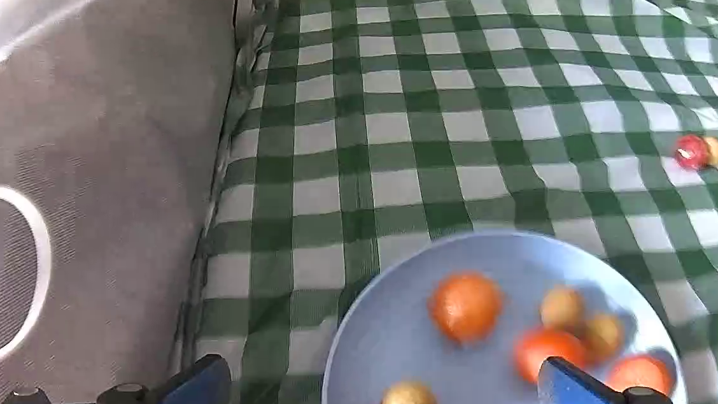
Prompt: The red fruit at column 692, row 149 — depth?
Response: 32.3 cm.

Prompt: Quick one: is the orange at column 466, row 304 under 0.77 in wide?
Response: No.

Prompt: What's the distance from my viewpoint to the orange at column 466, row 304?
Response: 24.2 cm.

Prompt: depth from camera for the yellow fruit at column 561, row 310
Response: 25.0 cm.

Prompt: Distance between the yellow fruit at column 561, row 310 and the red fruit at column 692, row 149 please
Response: 20.4 cm.

